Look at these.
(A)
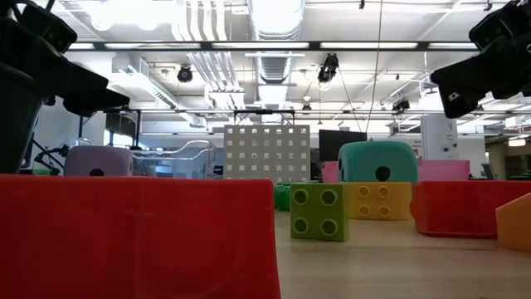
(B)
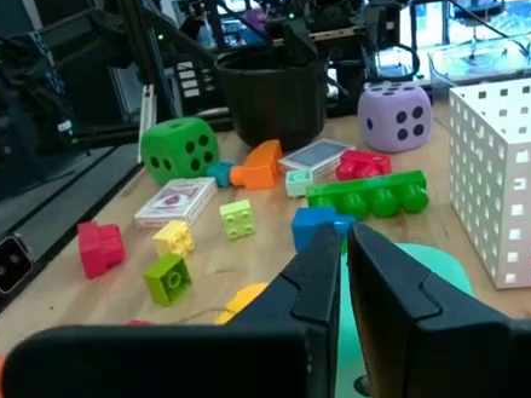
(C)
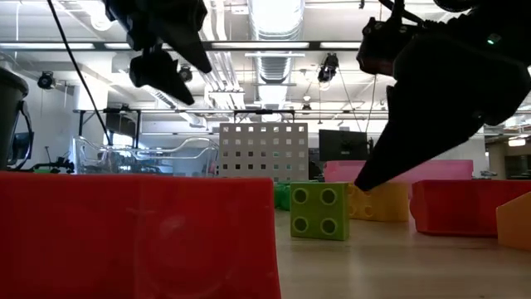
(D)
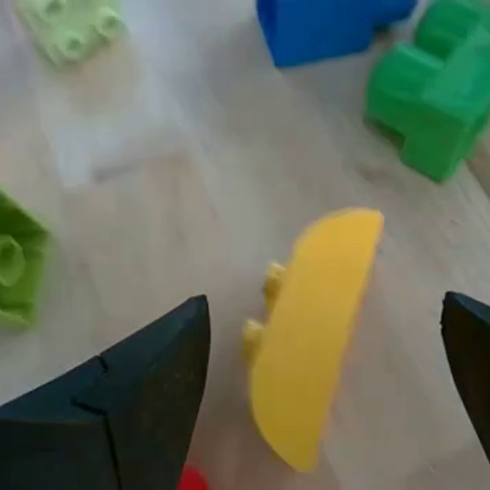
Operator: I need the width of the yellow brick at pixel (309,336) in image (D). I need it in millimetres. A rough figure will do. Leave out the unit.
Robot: 20
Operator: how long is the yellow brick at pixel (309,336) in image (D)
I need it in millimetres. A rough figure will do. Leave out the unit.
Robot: 56
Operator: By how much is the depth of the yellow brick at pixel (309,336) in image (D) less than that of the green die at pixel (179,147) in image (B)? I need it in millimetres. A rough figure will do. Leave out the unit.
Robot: 423
